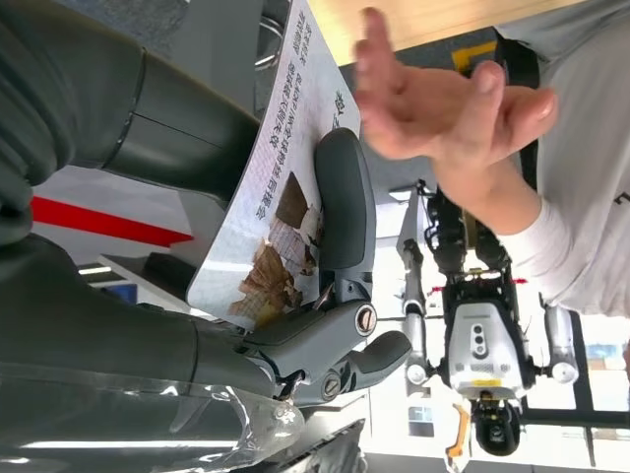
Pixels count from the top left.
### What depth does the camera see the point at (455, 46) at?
1.73 meters

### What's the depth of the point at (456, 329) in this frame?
1.69 meters

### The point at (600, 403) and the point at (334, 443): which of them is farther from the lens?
the point at (600, 403)

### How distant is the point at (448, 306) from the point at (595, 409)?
3.76 meters

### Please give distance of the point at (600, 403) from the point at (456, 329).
3.84 meters

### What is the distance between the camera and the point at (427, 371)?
1.76 meters

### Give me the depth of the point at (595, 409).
4.30 meters

